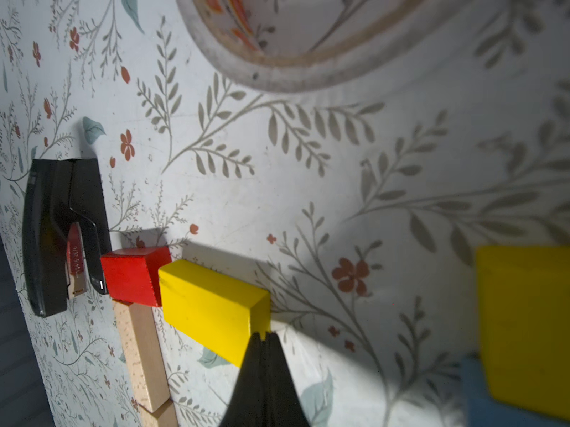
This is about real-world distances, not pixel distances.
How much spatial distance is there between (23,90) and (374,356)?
349 mm

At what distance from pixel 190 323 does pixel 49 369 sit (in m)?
0.510

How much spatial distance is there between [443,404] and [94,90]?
22.8cm

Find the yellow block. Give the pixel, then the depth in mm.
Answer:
[209, 315], 104 mm

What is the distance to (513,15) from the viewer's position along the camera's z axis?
0.056 meters

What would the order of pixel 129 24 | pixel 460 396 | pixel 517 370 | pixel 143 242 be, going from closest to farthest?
pixel 517 370, pixel 460 396, pixel 129 24, pixel 143 242

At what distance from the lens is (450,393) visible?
7.9 cm

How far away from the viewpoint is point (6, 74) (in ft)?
0.746

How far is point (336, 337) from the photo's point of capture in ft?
0.310

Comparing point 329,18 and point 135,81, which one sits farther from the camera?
point 135,81

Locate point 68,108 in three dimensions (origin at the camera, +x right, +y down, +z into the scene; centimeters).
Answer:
(-16.6, -7.5, 17.0)

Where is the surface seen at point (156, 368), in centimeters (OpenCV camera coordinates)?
(-9.1, 10.2, 16.4)

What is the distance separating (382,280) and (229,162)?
0.073 m

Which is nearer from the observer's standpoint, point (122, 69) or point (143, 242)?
point (122, 69)

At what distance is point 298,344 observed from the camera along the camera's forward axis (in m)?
0.105

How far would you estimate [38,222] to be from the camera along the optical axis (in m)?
0.138

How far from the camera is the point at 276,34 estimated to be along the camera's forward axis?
82mm

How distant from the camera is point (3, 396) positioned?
429 millimetres
